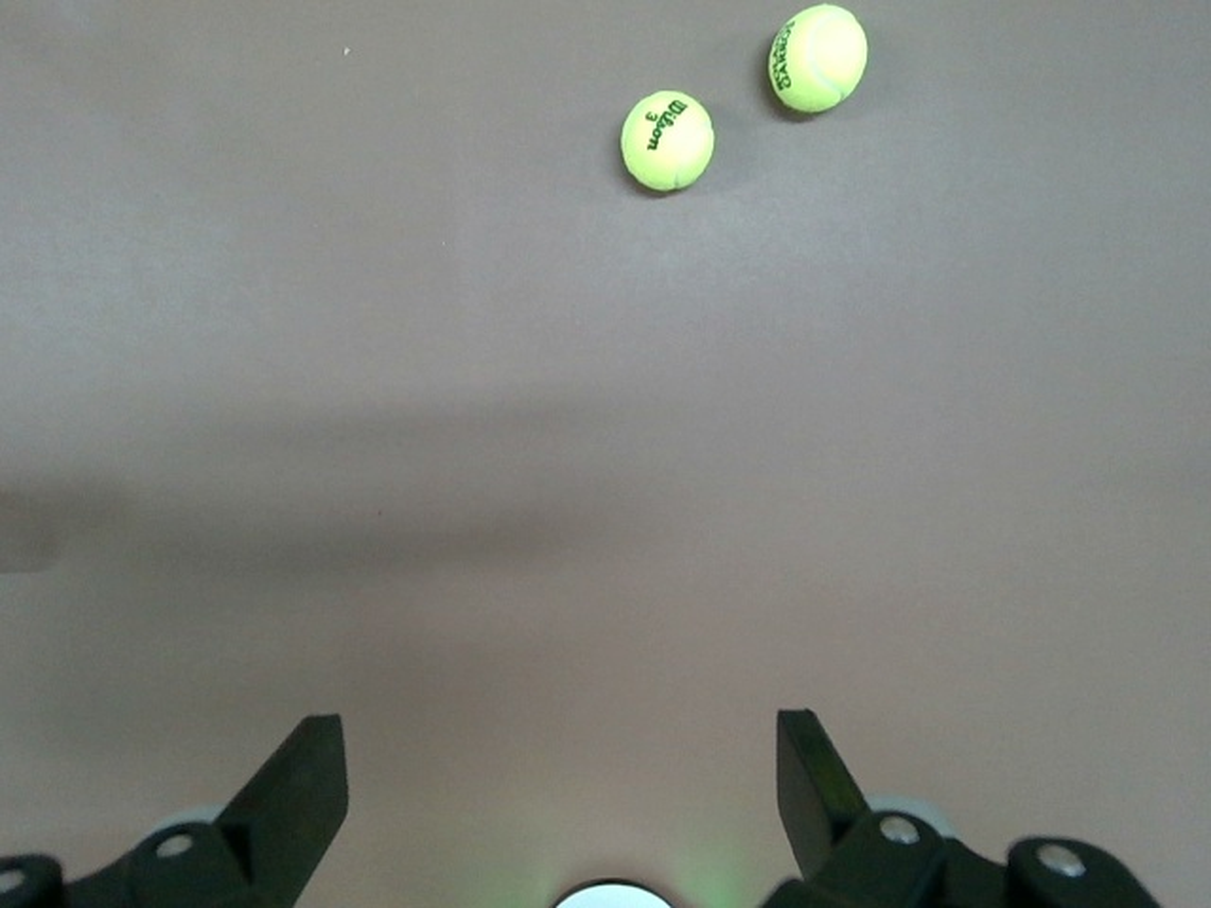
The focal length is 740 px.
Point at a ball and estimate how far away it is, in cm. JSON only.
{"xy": [666, 131], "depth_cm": 51.6}
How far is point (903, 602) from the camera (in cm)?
65.2
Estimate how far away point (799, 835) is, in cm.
13.0
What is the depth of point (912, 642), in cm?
66.0
